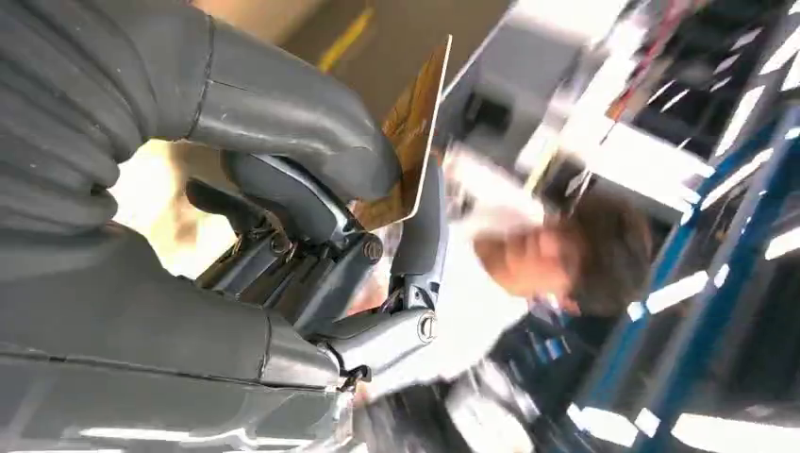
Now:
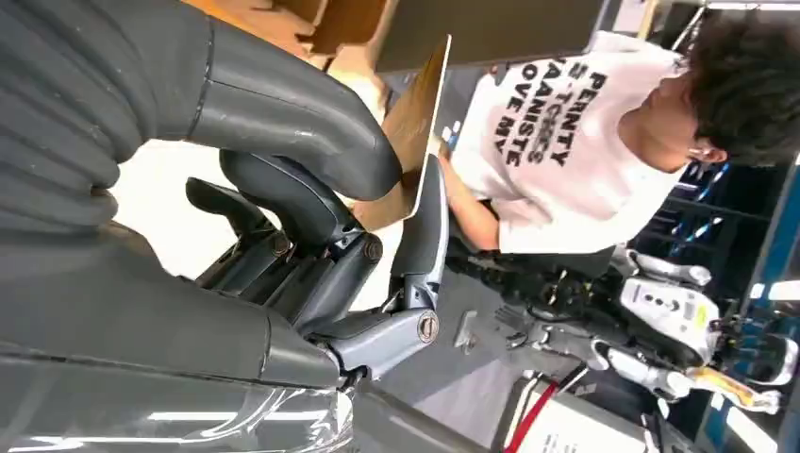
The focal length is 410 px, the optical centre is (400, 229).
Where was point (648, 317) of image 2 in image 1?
[470, 437]
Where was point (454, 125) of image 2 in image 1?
hidden
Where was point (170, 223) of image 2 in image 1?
out of view
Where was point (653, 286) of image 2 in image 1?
[483, 407]
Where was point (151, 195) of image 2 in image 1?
out of view
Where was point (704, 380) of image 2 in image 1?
out of view
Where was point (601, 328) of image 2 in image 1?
[426, 438]
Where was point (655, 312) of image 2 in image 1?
[477, 434]
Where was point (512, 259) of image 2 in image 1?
hidden
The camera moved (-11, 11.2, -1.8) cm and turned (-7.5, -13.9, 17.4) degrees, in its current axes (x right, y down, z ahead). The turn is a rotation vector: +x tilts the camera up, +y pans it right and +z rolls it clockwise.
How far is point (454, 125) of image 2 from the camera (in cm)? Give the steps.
Same point in image 1: hidden, so can't triangulate
Depth ≈ 67.1 cm
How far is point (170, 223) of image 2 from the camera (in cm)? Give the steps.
Same point in image 1: out of view, so can't triangulate
Depth ≈ 33.5 cm
